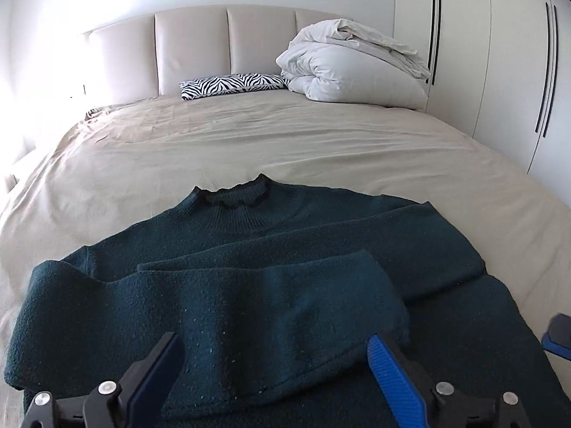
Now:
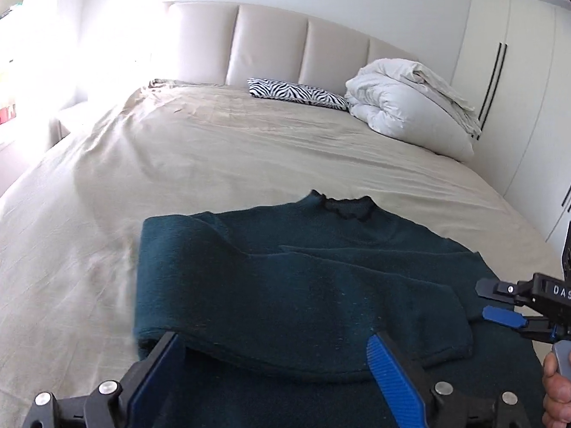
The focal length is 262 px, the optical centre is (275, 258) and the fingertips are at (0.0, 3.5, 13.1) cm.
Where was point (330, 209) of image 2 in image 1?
[214, 203]
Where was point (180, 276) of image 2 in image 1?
[32, 323]
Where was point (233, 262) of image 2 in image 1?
[88, 297]
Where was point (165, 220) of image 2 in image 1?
[37, 269]
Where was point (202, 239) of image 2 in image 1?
[58, 281]
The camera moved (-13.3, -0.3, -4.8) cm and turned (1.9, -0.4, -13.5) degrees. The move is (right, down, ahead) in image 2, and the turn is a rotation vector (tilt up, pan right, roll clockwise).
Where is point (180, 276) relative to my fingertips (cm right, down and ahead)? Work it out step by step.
In image 1: (32, 323)
Lens distortion: too large to triangulate
Estimated depth ≈ 18.4 cm
Right of the camera ≈ -6.9 cm
Down from the camera ≈ 1.3 cm
From the fingertips = (right, down, depth) − fingertips = (-6.9, 1.3, 18.4) − (0.0, 3.5, 13.1) = (-6.9, -2.2, 5.3) cm
Would closing now pinch that exact spot? no
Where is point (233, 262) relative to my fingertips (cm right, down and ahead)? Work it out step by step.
In image 1: (88, 297)
Lens distortion: too large to triangulate
Estimated depth ≈ 22.9 cm
Right of the camera = (x − centre x) × depth / focal length = (233 − 275) × 22.9 / 262 = -3.7 cm
Down from the camera = (y − centre y) × depth / focal length = (262 − 258) × 22.9 / 262 = 0.3 cm
From the fingertips = (right, down, depth) − fingertips = (-3.7, 0.3, 22.9) − (0.0, 3.5, 13.1) = (-3.7, -3.2, 9.8) cm
Would closing now pinch that exact spot? no
